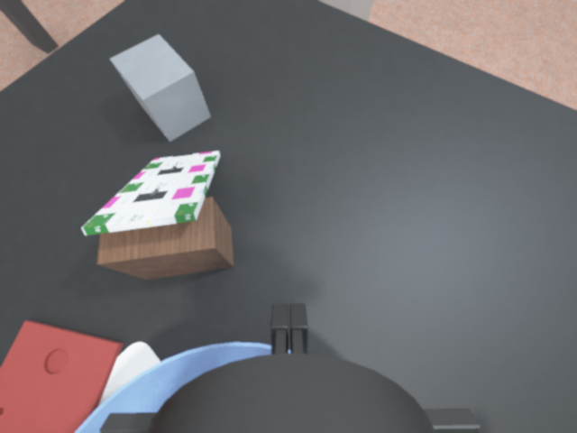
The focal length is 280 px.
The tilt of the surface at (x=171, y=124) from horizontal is 90°.
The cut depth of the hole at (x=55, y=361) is 0.004 m.
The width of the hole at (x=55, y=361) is 0.022 m.
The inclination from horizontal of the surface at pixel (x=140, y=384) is 66°.
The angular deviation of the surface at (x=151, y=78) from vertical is 90°.
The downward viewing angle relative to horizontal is 69°.
